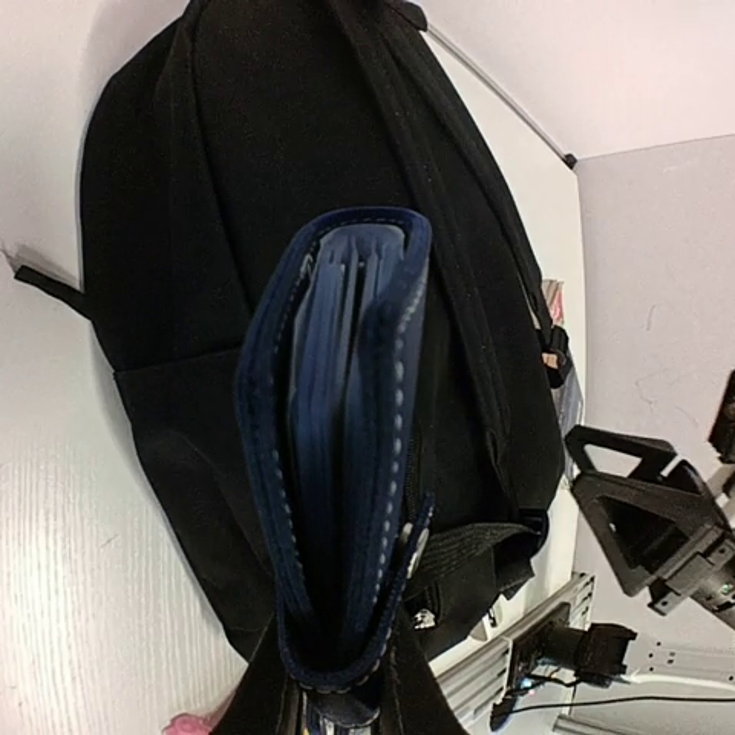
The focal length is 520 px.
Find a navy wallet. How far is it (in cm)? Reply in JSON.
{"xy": [342, 460], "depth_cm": 5.8}
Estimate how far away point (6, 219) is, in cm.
22.0
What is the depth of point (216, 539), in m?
0.26
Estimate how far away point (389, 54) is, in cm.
26.7
